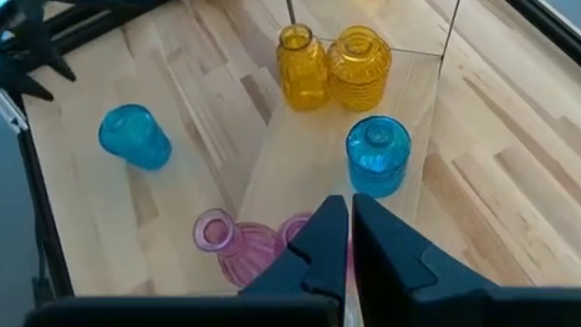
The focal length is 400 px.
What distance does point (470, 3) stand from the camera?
59.0 cm

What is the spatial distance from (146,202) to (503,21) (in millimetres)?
571

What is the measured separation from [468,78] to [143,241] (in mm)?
488

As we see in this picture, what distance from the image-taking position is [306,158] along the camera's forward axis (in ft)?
1.619

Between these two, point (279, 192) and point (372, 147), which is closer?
point (372, 147)

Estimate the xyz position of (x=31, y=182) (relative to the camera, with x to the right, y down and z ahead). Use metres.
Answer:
(-0.375, 0.026, 0.604)

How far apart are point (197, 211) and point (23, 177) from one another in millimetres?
322

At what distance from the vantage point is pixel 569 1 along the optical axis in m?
1.532

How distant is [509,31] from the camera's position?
56.0 cm

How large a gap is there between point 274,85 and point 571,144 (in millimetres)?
402

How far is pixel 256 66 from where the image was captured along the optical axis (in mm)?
612

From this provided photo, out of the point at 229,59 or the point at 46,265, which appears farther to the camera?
the point at 229,59

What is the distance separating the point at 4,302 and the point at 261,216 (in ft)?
1.305

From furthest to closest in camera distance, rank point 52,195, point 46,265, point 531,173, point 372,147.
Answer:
point 52,195 → point 46,265 → point 531,173 → point 372,147

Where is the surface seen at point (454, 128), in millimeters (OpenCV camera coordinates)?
(217, -46, 520)

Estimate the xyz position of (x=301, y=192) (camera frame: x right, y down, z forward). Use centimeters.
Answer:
(1.4, 3.3, 47.9)

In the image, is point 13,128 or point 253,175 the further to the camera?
point 13,128

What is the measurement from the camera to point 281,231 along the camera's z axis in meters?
0.343

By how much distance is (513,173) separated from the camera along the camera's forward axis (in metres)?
0.486

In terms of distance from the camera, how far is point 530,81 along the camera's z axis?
0.526m

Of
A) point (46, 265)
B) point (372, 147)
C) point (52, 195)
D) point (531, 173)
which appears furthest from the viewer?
point (52, 195)

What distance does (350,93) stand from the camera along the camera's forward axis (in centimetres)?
46.7

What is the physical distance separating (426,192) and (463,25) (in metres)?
0.269
